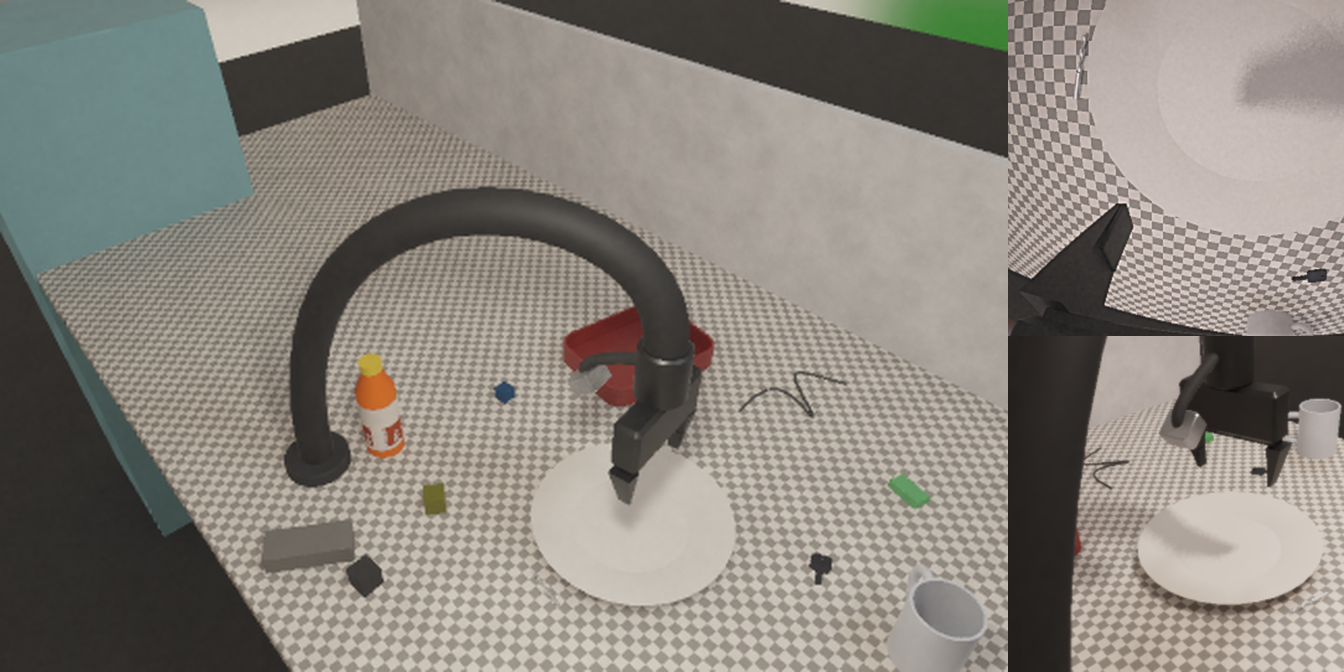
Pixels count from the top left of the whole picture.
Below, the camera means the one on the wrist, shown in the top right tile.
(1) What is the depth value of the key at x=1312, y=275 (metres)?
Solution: 0.273m.
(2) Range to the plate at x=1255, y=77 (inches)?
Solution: 7.0in.
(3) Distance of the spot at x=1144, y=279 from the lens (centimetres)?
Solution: 35.8cm.
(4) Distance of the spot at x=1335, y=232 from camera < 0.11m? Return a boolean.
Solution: False
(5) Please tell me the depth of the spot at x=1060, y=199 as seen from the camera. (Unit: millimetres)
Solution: 308mm.
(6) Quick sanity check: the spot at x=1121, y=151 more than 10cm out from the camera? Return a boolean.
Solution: True
